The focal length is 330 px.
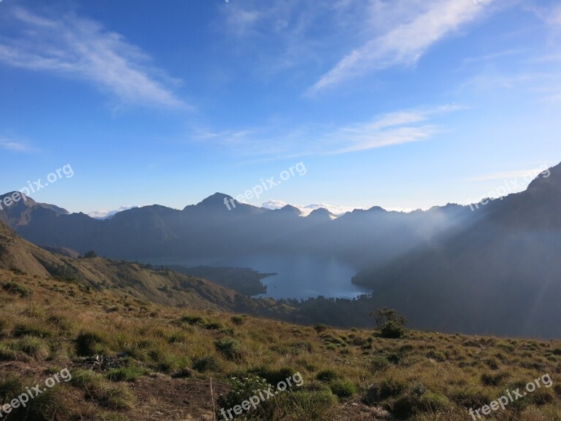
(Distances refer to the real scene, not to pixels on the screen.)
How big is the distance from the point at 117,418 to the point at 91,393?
3.21ft

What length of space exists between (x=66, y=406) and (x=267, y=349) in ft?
25.1

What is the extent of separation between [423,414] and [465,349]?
12038 millimetres

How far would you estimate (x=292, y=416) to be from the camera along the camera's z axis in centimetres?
487

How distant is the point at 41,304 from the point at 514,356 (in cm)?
1934

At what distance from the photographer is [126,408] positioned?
5.00m

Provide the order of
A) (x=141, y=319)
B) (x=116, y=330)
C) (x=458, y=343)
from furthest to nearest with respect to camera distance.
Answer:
1. (x=458, y=343)
2. (x=141, y=319)
3. (x=116, y=330)

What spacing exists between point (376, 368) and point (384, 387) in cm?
295

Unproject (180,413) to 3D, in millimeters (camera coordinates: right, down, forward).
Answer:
(-1583, 3205, 5226)

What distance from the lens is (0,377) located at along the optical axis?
553cm

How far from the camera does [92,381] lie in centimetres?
543

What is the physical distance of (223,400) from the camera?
219 inches

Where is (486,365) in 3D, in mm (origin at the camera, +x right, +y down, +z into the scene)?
(7711, 5812, 12403)

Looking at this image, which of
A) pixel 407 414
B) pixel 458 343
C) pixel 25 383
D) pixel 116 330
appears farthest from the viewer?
pixel 458 343

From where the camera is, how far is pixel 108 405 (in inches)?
198

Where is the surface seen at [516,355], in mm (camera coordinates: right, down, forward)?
(10342, 6374, 14486)

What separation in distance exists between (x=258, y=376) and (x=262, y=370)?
1.05 feet

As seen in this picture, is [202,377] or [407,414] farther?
[202,377]

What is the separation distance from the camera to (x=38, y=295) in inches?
598

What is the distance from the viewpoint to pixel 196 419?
4.97m

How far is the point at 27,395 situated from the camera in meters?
4.63

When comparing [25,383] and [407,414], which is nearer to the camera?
[25,383]

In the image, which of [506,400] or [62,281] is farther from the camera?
[62,281]
